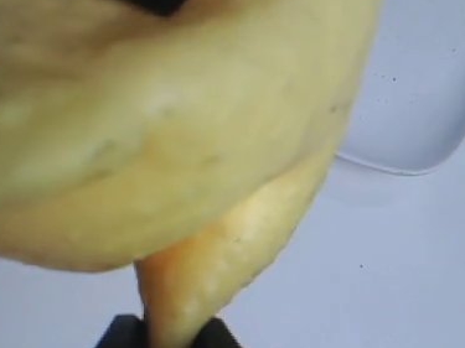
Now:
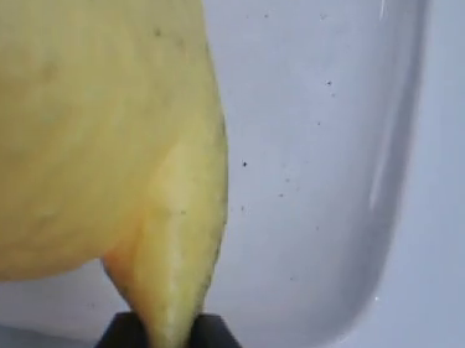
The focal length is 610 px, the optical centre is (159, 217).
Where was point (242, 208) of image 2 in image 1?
[391, 110]
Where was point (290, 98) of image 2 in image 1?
[436, 59]
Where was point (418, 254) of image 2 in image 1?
out of view
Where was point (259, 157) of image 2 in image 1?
[409, 85]
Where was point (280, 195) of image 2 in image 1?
[414, 109]
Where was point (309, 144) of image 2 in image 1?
[438, 87]
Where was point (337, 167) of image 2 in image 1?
[450, 105]
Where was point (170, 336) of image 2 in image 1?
moved
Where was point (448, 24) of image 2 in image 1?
out of view
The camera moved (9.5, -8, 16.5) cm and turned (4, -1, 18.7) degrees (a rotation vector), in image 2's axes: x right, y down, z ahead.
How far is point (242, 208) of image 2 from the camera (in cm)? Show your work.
Match in image 1: (391, 110)
Lens distortion: small
With the camera's turn undone = (391, 110) rotated by (-4, 1, -18.7) degrees = (360, 83)
Shift in y = 83 - 208 = -125 px
Pixels from centre = 83 - 217 = -134 px
Depth = (focal length · move down - pixels from centre · move ahead) / shift = (610 · (-8) - (-134) · 16.5) / (-125) = (-4880 - (-2211)) / (-125) = -2669 / (-125) = 21.4 cm
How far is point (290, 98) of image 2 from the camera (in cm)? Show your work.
Match in image 1: (436, 59)
Lens distortion: small
With the camera's turn undone = (436, 59) rotated by (-4, 1, -18.7) degrees = (385, 21)
Shift in x = 385 - 290 = 95 px
Pixels from centre = 385 - 159 = 226 px
Depth = (focal length · move right - pixels from centre · move ahead) / shift = (610 · 9.5 - 226 · 16.5) / 95 = (5795 - 3729) / 95 = 2066 / 95 = 21.7 cm
